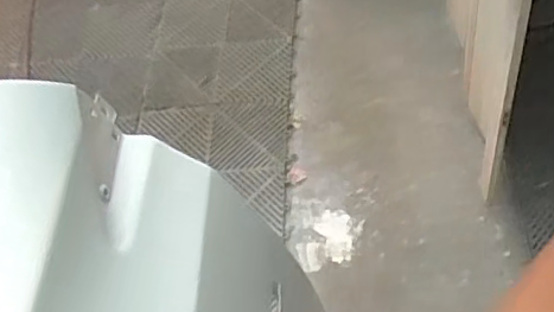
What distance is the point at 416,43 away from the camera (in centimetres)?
190.9

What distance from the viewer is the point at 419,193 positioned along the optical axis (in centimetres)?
158.2

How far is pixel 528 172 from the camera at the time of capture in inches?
60.17

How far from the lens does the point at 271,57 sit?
6.103 feet

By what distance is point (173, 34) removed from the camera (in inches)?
76.18

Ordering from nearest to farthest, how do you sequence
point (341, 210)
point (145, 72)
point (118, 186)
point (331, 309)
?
1. point (118, 186)
2. point (331, 309)
3. point (341, 210)
4. point (145, 72)

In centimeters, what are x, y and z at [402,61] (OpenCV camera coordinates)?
(35.9, -27.0, 188.8)

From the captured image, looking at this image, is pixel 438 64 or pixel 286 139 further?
pixel 438 64

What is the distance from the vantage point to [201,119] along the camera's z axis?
1.77 meters

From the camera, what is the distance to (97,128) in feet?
2.06

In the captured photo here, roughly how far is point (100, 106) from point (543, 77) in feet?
4.24

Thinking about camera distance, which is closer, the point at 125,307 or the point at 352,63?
the point at 125,307

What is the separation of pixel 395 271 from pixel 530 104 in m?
0.53

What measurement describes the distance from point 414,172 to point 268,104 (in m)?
0.42

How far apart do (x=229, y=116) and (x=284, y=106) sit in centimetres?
14.2

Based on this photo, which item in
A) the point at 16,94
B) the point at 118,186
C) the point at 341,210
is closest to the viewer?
the point at 16,94

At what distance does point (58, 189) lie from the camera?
0.57 metres

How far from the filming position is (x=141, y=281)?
609 mm

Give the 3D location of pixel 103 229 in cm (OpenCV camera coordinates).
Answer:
(-14.2, 6.0, 59.5)

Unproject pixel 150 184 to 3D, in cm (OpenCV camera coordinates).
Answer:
(-11.4, 2.5, 64.7)

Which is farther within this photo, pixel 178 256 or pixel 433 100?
pixel 433 100

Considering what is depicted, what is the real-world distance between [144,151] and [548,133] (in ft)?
3.91

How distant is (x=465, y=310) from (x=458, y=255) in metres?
0.12
